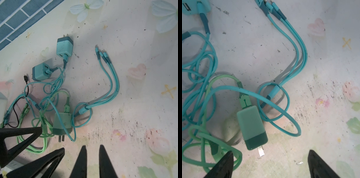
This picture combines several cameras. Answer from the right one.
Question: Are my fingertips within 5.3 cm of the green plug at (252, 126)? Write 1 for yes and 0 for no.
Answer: 1

